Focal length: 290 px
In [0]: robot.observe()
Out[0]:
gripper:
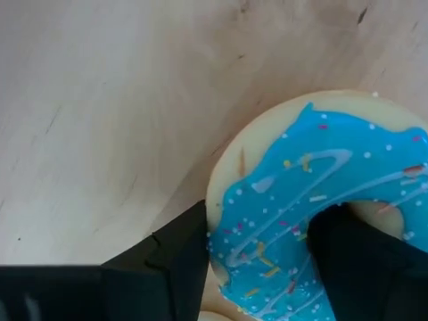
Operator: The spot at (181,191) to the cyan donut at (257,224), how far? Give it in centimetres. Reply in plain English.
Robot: Roughly 3.9 centimeters.
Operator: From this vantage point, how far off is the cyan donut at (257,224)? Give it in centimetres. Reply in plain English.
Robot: Close to 7.9 centimeters.
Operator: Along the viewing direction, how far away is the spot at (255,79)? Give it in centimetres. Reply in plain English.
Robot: Maybe 9.5 centimeters.
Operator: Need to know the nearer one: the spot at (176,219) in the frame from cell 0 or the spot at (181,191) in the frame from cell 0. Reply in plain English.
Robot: That would be the spot at (176,219) in the frame from cell 0.
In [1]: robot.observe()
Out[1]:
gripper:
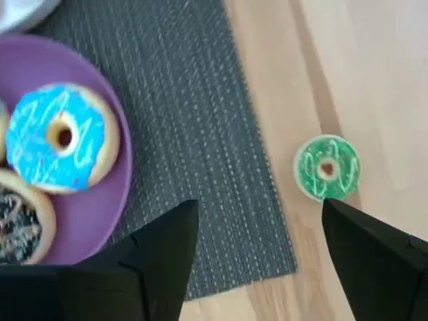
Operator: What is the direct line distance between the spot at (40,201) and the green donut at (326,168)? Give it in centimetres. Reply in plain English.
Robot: They're about 21.1 centimeters apart.
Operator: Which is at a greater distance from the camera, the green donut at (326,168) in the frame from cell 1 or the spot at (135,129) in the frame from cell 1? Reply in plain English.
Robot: The spot at (135,129) in the frame from cell 1 is deeper.
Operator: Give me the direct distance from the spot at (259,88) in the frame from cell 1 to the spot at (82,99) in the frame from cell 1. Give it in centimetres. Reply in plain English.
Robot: That's roughly 13.3 centimeters.
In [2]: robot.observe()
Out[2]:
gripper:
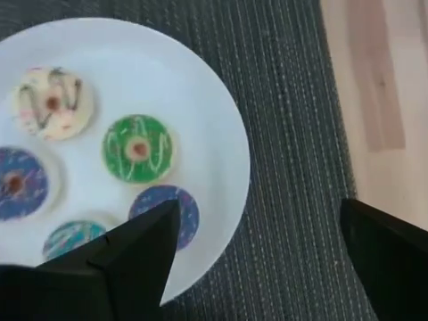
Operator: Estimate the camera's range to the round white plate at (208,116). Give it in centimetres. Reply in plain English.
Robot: Estimated at 21.7 centimeters.
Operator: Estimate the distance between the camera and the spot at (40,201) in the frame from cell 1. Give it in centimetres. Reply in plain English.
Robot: Close to 22.1 centimeters.
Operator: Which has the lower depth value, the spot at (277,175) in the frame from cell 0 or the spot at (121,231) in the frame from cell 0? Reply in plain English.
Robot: I'd say the spot at (277,175) in the frame from cell 0.
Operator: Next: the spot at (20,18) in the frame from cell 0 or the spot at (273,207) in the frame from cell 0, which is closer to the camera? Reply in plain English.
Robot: The spot at (273,207) in the frame from cell 0, it seems.
